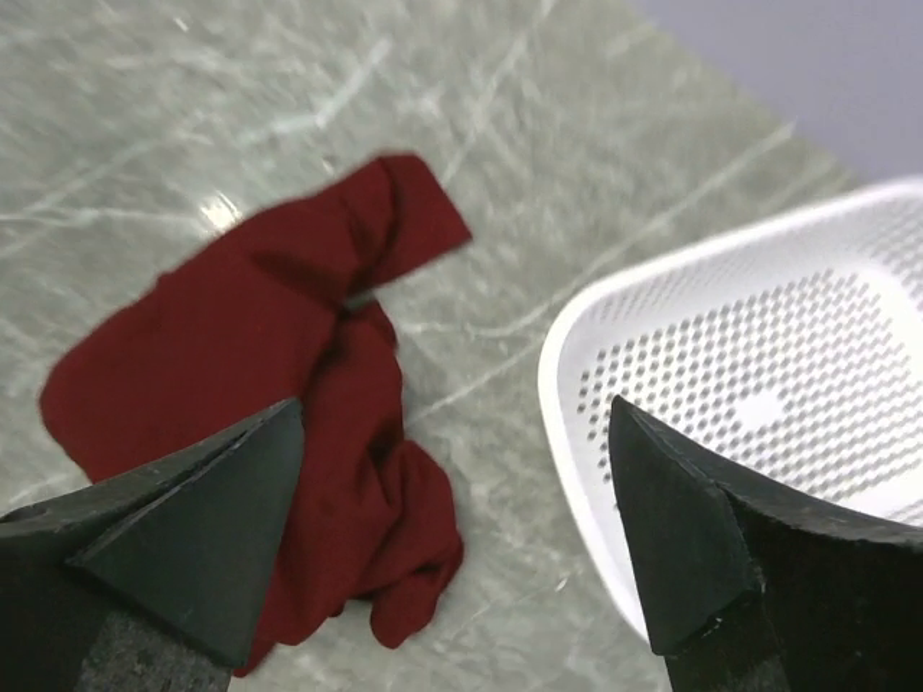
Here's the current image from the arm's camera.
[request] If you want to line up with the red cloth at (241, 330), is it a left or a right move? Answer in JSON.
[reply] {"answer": "left"}
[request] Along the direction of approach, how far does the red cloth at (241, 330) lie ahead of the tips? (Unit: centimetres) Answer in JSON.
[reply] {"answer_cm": 13.0}
